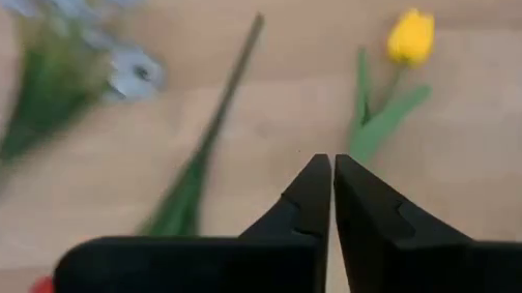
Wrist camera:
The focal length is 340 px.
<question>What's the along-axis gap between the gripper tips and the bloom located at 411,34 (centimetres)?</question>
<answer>About 17.0 centimetres</answer>
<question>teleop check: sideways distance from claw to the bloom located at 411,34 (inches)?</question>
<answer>Right by 3.0 inches</answer>
